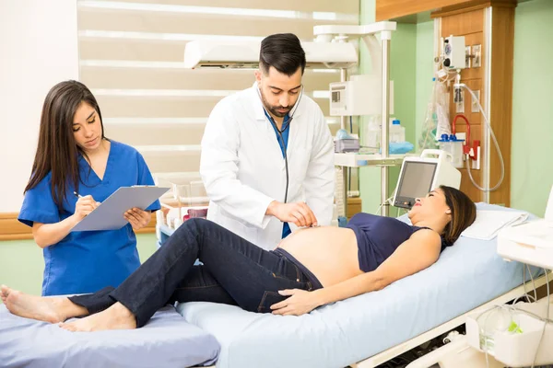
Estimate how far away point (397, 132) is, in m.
3.682
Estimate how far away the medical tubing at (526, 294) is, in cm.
217.2
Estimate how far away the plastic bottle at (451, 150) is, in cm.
334.4
